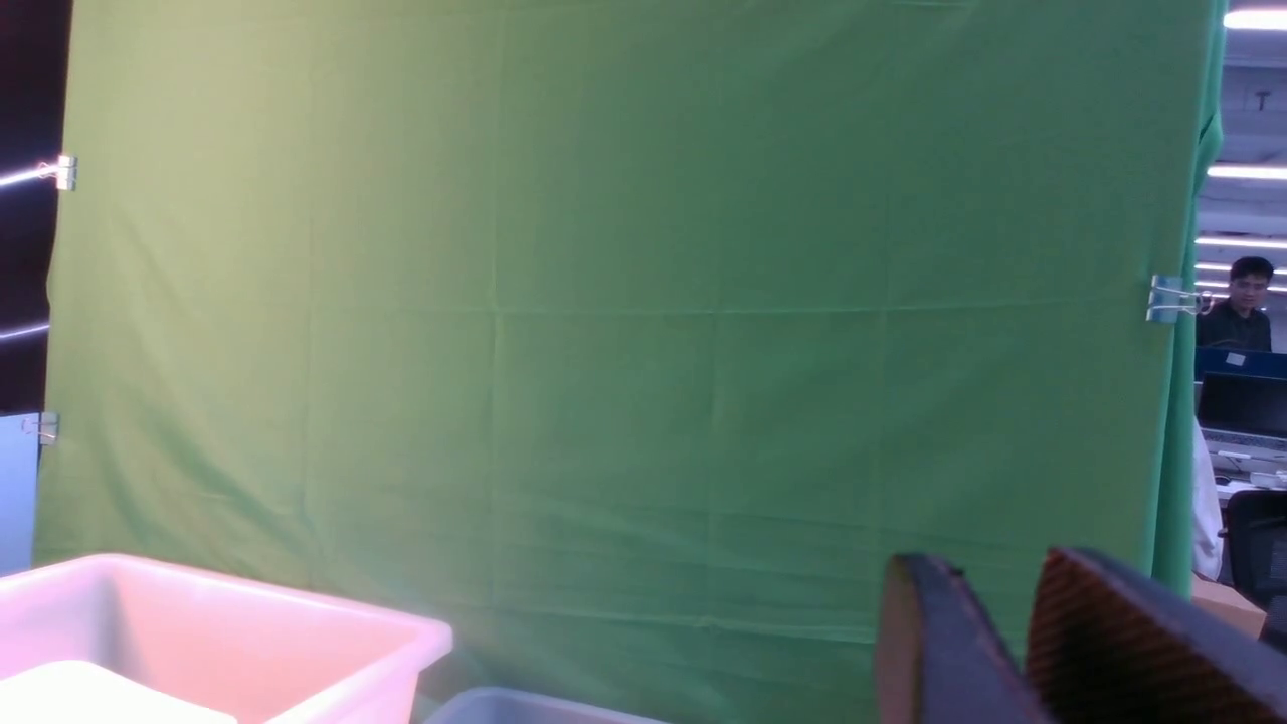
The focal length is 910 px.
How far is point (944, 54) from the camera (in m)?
0.634
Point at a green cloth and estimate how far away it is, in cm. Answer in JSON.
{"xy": [623, 303], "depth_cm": 71.6}
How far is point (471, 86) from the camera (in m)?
0.748
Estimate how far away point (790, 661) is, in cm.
70.6
